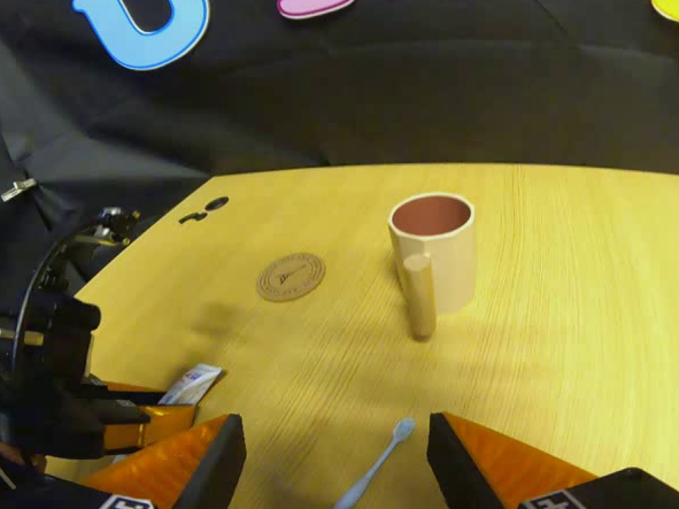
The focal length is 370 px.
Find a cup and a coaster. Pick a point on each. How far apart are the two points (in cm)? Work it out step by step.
Cup: at (433, 218), depth ≈ 34.7 cm
Coaster: at (290, 276), depth ≈ 45.3 cm
Gap across the image ≈ 16.5 cm
Depth gap = 45.3 - 34.7 = 10.6 cm
Straight-line distance = √(gap across the image² + depth gap²) = √(16.5² + 10.6²) = 19.6 cm
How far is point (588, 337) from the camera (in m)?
0.252
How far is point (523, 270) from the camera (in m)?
0.342
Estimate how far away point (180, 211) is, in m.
0.758
